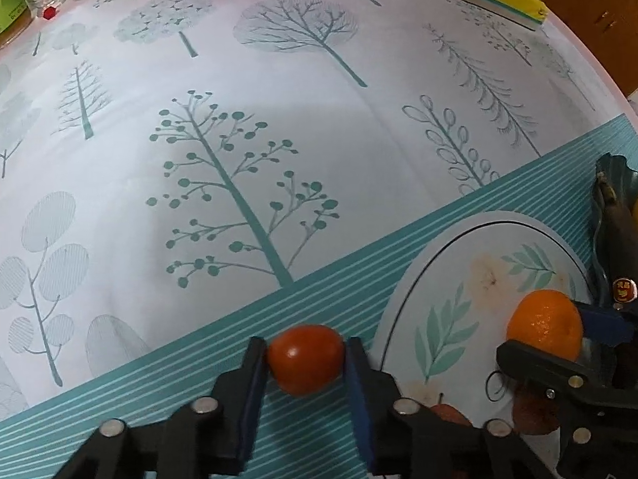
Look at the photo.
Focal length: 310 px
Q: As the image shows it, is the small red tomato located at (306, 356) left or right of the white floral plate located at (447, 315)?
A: Left
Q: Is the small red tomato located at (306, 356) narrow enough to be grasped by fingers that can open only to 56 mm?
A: Yes
